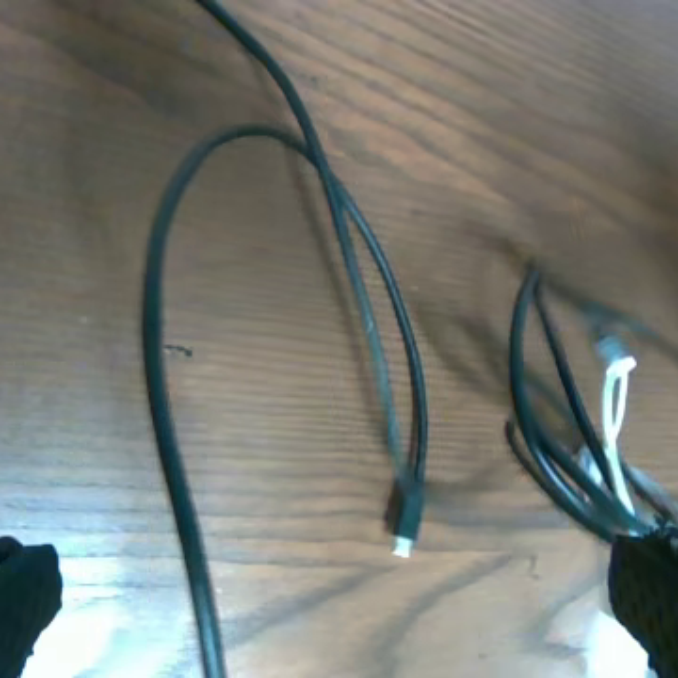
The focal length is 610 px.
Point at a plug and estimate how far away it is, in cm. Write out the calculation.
Location: (405, 507)
Edge pixels: (396, 554), (410, 482)
Span in the image = √((410 - 396)² + (554 - 482)²) = 73 px
Physical span ≈ 3.3 cm
Depth = focal length · physical span / span in the image = 610 · 3.3 / 73 = 27.6 cm
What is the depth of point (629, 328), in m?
0.362
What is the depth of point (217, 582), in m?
0.241
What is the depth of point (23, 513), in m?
0.209
